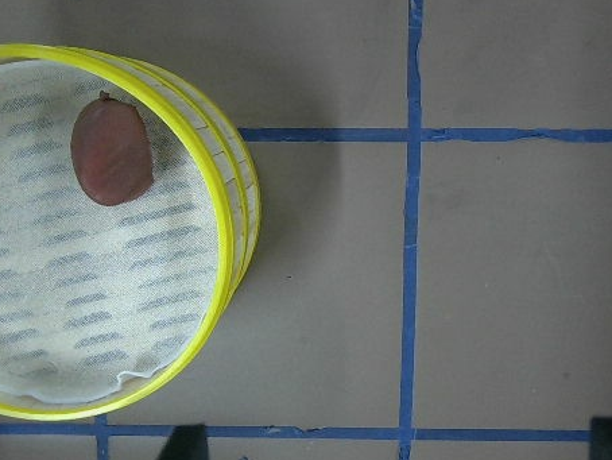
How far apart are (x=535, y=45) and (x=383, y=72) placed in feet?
0.364

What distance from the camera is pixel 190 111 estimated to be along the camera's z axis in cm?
37.7

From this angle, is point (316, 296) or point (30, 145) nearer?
point (30, 145)

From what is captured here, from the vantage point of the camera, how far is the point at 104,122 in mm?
360

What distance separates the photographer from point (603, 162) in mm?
450

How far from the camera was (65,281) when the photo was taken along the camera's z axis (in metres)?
0.408

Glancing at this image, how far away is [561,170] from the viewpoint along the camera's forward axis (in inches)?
17.86

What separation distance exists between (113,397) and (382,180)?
23.4cm

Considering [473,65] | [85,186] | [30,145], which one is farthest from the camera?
[473,65]

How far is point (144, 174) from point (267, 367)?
19.8cm

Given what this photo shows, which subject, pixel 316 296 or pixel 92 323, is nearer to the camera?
pixel 92 323

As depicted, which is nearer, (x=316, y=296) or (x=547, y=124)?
(x=547, y=124)

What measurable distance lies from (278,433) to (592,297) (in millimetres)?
270

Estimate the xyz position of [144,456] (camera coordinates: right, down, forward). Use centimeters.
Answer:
(-13.1, 18.4, 52.7)

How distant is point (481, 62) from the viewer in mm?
443

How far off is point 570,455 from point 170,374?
0.332 metres

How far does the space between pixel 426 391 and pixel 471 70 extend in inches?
9.86

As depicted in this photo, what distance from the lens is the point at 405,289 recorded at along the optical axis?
1.579ft

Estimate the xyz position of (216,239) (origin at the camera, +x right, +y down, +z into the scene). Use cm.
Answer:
(-5.5, 0.6, 39.5)

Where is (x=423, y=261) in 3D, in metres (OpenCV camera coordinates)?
(0.090, 0.024, 0.476)

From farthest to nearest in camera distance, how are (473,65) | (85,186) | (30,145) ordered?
(473,65), (30,145), (85,186)

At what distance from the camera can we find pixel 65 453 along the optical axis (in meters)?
0.533

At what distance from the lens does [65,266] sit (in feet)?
1.332
